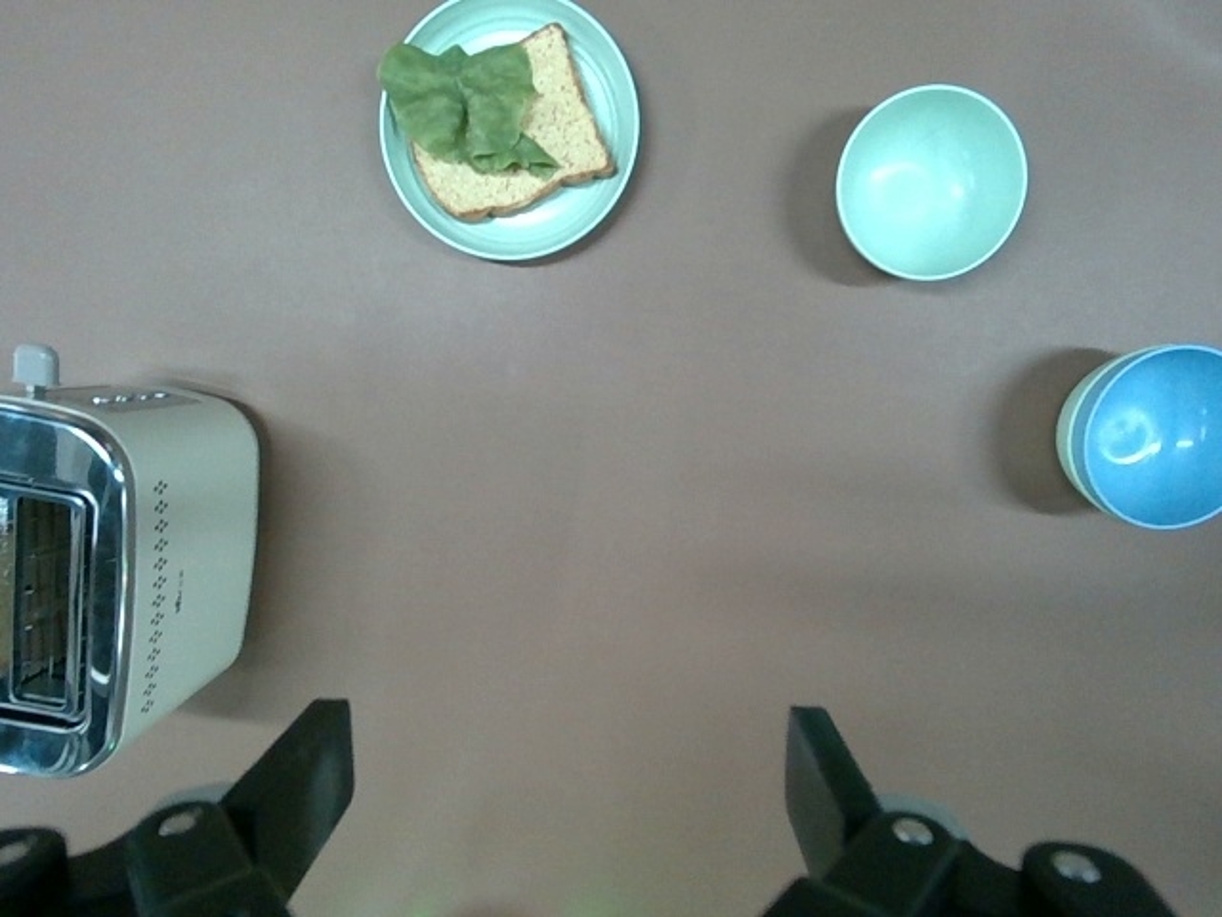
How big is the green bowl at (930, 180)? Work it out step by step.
Real size ≈ 13.6 cm
Opposite edges: (931, 85), (931, 279)
Size in pixels = 279 - 85 = 194 px
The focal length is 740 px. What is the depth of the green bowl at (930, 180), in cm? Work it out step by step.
Depth = focal length * real size / size in pixels = 740 * 13.6 / 194 = 51.9 cm
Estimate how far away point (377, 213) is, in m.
0.599
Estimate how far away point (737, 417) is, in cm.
61.2
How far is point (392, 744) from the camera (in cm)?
66.9
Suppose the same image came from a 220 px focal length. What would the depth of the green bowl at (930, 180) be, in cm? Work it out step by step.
Depth = focal length * real size / size in pixels = 220 * 13.6 / 194 = 15.4 cm
